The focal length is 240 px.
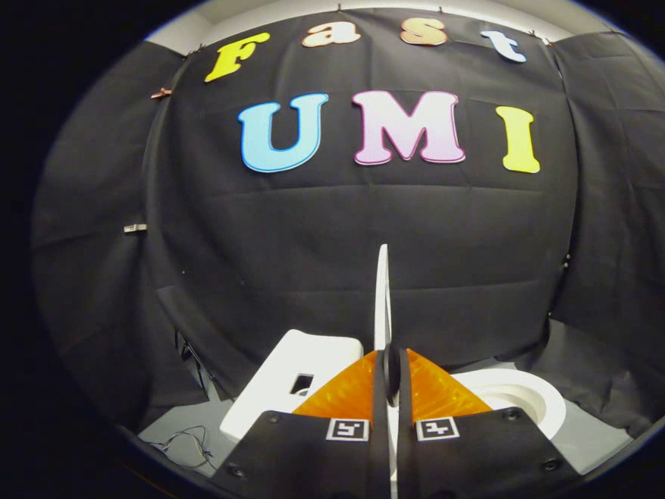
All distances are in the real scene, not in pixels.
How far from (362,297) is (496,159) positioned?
0.790 m

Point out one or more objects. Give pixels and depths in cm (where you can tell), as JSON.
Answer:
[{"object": "tank", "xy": [297, 376], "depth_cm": 44.0}, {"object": "toilet lid", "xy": [381, 296]}, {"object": "thin cable", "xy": [186, 444]}, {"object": "cloth wall", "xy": [387, 228], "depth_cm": 82.7}, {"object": "toilet seat", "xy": [520, 394], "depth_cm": 40.2}]

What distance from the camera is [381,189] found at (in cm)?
79.2

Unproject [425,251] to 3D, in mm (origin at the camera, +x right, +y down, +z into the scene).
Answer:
(331, 8, 828)

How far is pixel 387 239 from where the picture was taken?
839 mm

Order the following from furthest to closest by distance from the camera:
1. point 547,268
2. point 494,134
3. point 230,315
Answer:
point 230,315, point 547,268, point 494,134

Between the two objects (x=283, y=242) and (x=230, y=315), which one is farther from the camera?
(x=230, y=315)

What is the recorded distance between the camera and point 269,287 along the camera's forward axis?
3.169 feet

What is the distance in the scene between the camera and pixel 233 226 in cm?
90.4

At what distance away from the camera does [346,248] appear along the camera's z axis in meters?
0.872

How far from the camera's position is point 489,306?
0.859 m

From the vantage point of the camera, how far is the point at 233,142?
81.2cm

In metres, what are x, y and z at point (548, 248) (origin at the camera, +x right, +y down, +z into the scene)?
(0.902, -0.003, 0.735)

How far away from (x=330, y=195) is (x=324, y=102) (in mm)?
403

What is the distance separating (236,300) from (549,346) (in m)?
1.735

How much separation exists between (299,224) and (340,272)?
247 millimetres

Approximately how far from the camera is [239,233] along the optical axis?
0.909 metres

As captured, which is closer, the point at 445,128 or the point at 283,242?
the point at 445,128
